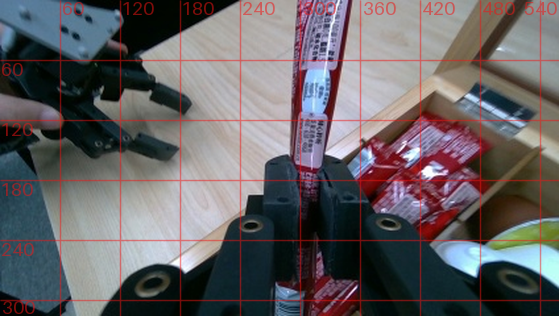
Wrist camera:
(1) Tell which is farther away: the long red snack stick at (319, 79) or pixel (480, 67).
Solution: pixel (480, 67)
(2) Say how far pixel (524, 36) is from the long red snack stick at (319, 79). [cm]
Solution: 36.6
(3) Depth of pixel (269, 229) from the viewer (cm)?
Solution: 6.7
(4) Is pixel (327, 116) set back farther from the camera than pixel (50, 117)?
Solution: no
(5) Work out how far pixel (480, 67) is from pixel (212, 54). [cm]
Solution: 30.0
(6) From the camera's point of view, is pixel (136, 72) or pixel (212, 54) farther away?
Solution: pixel (212, 54)
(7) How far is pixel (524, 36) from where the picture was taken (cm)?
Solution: 31.7
